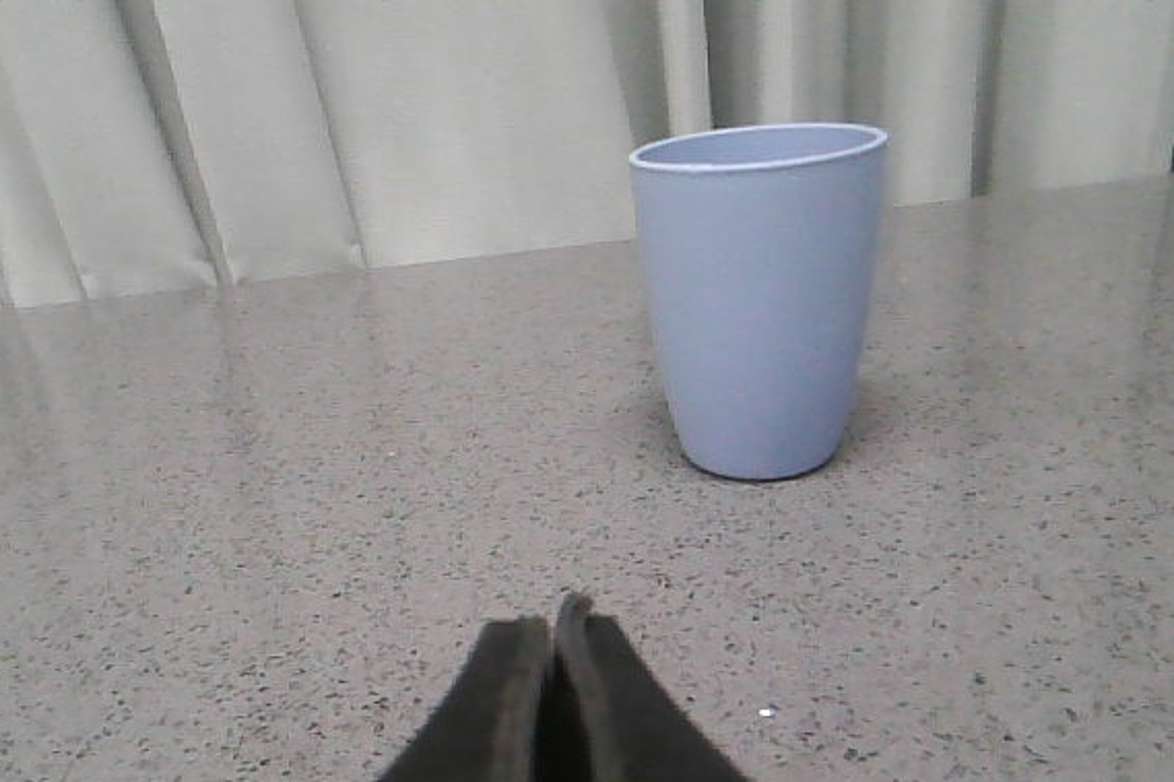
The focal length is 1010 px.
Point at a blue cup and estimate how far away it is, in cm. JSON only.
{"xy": [760, 217], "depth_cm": 28.4}
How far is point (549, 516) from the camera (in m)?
0.329
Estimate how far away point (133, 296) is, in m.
0.668
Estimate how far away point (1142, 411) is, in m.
0.355
